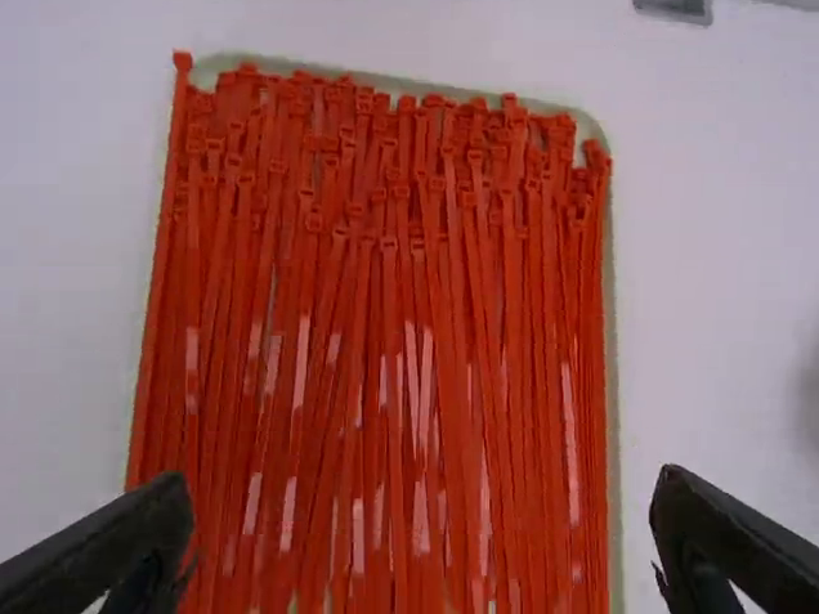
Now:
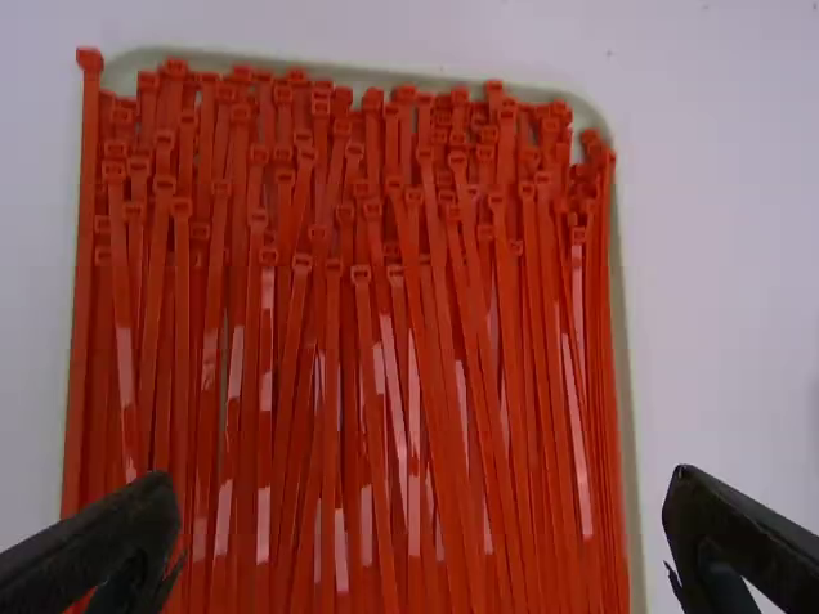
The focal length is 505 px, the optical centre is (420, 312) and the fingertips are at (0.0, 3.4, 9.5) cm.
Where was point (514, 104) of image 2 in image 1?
[525, 114]
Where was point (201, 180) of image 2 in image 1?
[262, 160]
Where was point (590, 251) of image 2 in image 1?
[586, 240]
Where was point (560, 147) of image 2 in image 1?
[564, 151]
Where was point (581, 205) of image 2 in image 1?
[580, 201]
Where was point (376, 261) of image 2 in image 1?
[402, 235]
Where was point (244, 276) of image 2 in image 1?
[291, 240]
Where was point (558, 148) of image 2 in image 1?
[562, 152]
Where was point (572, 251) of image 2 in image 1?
[570, 239]
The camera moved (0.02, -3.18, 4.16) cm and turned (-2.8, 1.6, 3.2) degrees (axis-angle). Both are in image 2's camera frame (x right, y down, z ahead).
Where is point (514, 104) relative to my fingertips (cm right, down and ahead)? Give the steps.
In image 1: (525, 114)
Lens distortion: small, but the point shifts too little to triangulate reliably
Estimated depth: about 26.1 cm
Right of the camera = (x - centre x) * depth / focal length = (514 - 420) * 26.1 / 505 = 4.9 cm
Down from the camera = (y - centre y) * depth / focal length = (104 - 312) * 26.1 / 505 = -10.8 cm
From the fingertips = (right, down, depth) - fingertips = (4.9, -10.8, 26.1) - (0.0, 3.4, 9.5) = (4.9, -14.2, 16.6) cm
If I closed now, would that point be between the fingertips? no
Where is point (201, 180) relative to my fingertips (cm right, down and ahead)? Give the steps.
In image 1: (262, 160)
Lens distortion: small
Without the rotation = (262, 160) rotated by (2.8, -1.6, -3.2) degrees = (235, 141)
Disparity in y = 141 - 180 = -39 px
Pixels from centre = 141 - 312 = -171 px
Depth = (focal length * move down - pixels from centre * move ahead) / disparity = (505 * (-3.18) - (-171) * 4.16) / (-39) = (-1605.9 - (-711.36)) / (-39) = -894.54 / (-39) = 22.9 cm
Right of the camera = (x - centre x) * depth / focal length = (201 - 420) * 22.9 / 505 = -9.9 cm
Down from the camera = (y - centre y) * depth / focal length = (180 - 312) * 22.9 / 505 = -6.0 cm
From the fingertips = (right, down, depth) - fingertips = (-9.9, -6.0, 22.9) - (0.0, 3.4, 9.5) = (-9.9, -9.4, 13.4) cm
If I closed now, would that point be between the fingertips? no
